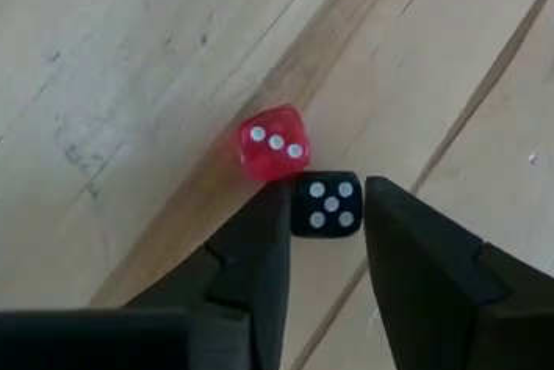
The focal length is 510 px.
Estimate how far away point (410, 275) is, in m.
0.078
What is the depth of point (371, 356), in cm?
11.5
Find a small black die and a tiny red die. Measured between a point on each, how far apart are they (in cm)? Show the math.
Small black die: pixel (327, 203), depth ≈ 10.4 cm
Tiny red die: pixel (276, 152), depth ≈ 10.3 cm
Difference across the image ≈ 1.5 cm
Depth difference = 10.4 - 10.3 = 0.1 cm
Total distance = √(difference across the image² + depth difference²) = √(1.5² + 0.1²) = 1.5 cm
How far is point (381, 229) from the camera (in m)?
0.091
